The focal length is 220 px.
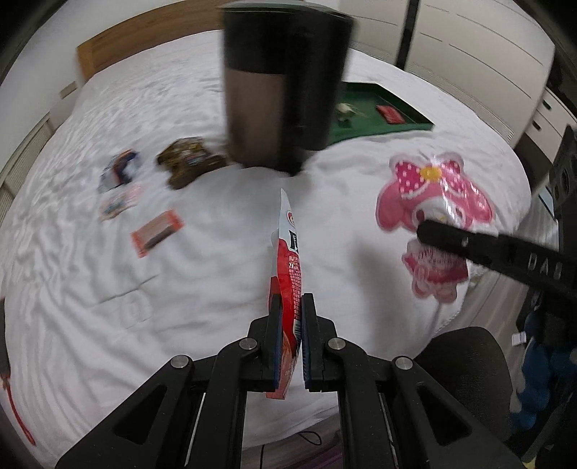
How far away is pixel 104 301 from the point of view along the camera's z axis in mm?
178

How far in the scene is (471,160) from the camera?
34.7 centimetres

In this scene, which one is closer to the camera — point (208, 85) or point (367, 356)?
point (367, 356)

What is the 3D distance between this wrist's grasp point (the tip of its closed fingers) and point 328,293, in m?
0.07

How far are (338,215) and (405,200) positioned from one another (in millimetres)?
97

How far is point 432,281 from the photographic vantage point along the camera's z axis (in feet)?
0.41

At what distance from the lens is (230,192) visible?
252mm

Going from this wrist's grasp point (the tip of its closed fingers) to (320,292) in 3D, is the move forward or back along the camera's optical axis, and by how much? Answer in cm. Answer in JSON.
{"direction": "forward", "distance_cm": 6.5}

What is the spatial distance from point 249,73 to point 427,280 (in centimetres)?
24.3

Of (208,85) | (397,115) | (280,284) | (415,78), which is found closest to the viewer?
(280,284)

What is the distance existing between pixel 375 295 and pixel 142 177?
1.117ft

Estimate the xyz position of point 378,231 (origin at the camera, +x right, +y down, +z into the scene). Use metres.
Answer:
(0.098, -0.013, 0.230)

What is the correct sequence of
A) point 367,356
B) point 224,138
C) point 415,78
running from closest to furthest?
1. point 367,356
2. point 224,138
3. point 415,78

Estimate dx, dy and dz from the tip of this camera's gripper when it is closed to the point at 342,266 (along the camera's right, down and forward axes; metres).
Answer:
(0.051, -0.013, 0.078)

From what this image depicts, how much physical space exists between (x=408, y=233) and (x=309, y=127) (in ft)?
0.53

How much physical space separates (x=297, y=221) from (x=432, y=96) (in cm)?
78.8

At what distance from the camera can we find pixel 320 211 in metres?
0.24

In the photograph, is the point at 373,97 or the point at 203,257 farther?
the point at 373,97

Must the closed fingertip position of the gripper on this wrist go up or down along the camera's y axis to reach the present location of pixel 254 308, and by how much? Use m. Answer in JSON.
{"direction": "down", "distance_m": 0.022}

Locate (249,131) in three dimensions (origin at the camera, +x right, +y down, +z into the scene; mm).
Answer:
(-51, -139, 250)

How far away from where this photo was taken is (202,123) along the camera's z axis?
330 mm

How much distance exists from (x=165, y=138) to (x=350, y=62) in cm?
83.8

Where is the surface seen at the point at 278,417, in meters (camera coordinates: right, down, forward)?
(-0.009, 0.145, 0.143)

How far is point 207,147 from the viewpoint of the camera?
30.2cm

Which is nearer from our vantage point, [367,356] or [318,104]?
[367,356]

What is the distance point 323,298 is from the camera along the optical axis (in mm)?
193

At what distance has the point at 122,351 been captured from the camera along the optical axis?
0.15 metres
